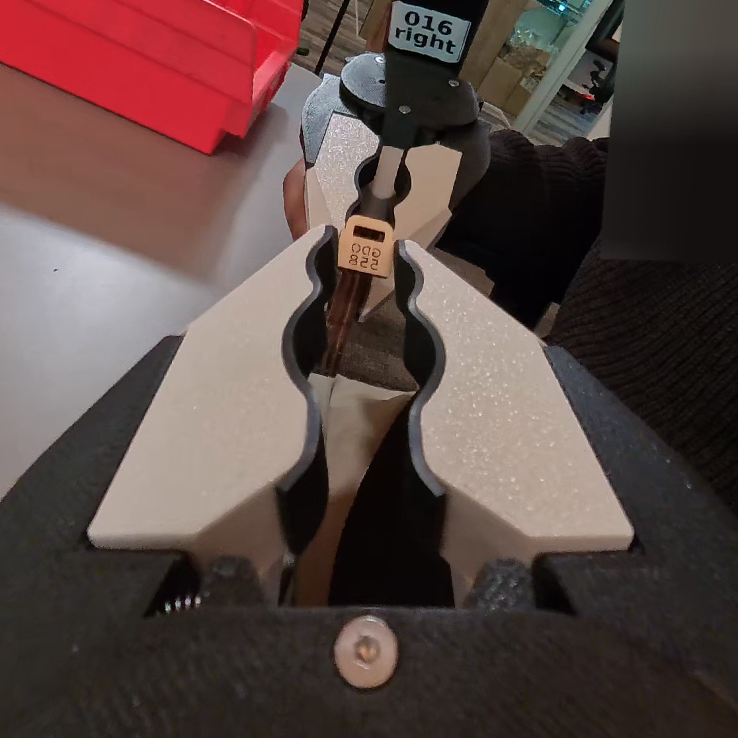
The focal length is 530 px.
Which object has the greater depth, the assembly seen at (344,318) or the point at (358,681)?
the assembly seen at (344,318)
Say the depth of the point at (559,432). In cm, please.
approximately 7.9 centimeters
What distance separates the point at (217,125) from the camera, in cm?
approximately 35.3 centimeters
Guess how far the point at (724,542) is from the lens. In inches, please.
approximately 2.7 inches
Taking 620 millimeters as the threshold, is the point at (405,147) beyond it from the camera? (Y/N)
N
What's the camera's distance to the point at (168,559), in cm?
approximately 6.6 centimeters
